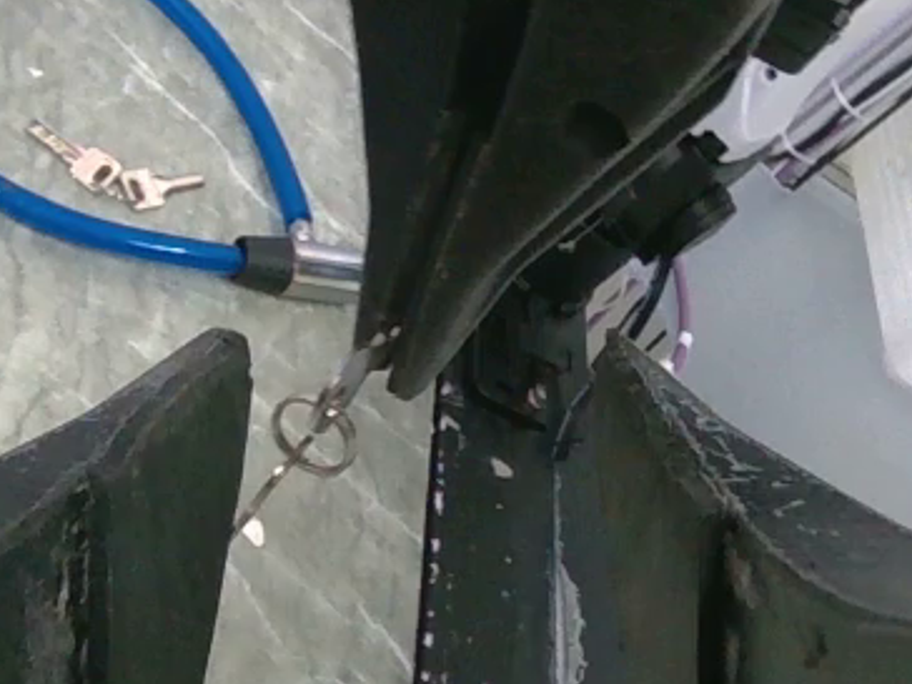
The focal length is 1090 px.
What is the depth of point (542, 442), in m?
0.512
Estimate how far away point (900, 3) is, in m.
0.784
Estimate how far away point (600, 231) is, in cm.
52.0
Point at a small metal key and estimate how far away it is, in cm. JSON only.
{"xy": [93, 169], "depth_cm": 44.9}
